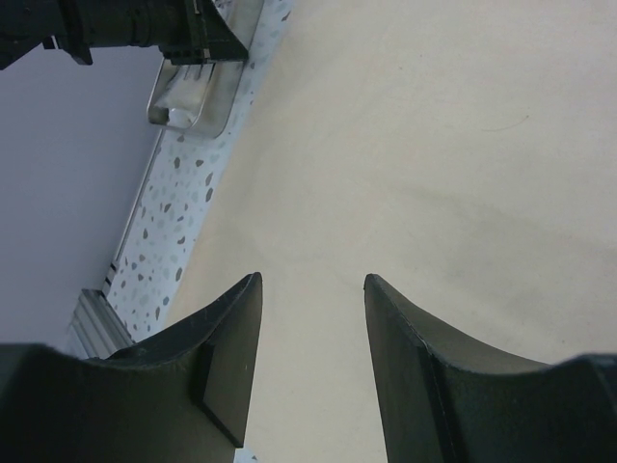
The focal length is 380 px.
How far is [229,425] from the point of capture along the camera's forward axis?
3.67 inches

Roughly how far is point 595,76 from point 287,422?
0.37 m

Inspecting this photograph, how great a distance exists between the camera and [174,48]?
42.6 centimetres

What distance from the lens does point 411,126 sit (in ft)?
1.07

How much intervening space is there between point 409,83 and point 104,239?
2.044 ft

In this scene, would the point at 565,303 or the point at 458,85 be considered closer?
the point at 565,303

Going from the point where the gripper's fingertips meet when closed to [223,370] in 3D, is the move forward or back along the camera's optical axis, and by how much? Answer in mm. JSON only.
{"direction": "back", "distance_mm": 62}

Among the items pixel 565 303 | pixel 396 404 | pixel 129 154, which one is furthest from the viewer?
pixel 129 154

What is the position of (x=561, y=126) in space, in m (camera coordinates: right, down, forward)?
(0.166, -0.075, 0.254)

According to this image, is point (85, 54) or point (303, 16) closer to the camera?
point (85, 54)

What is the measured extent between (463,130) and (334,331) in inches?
7.90

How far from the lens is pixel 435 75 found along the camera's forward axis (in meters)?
0.32

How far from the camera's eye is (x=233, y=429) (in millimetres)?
98

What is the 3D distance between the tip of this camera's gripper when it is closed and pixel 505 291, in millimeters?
172

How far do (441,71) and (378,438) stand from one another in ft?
1.00

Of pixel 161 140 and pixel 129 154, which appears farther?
pixel 129 154

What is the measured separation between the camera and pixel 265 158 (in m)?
0.44

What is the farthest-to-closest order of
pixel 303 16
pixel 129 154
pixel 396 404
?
pixel 129 154, pixel 303 16, pixel 396 404

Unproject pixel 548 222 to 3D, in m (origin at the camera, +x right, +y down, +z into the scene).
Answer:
(0.154, -0.010, 0.250)

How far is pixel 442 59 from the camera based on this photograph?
1.047 feet

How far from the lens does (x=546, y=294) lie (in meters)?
0.24

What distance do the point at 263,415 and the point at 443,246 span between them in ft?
0.80

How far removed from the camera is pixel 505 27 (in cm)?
28.9

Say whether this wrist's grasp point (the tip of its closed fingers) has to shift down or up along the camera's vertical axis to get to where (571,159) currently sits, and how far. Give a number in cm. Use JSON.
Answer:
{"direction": "up", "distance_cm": 6.9}

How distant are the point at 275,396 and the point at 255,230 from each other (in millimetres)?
178

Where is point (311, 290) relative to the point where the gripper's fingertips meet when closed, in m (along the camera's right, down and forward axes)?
(-0.003, 0.033, 0.216)

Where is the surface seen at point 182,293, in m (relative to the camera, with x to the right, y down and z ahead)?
(-0.179, 0.075, 0.507)
